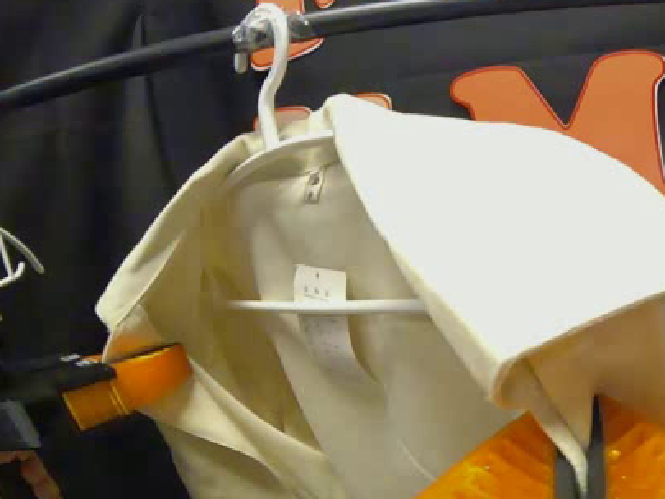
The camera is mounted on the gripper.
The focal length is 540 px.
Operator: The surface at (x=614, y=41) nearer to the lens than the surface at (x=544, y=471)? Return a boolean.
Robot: false
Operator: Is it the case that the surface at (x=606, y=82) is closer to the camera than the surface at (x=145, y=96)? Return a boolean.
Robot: true
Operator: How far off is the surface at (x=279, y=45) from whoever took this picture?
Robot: 28.4 cm
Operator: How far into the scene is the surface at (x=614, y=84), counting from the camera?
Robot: 72.1 cm
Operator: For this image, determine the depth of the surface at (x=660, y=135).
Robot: 70.6 cm
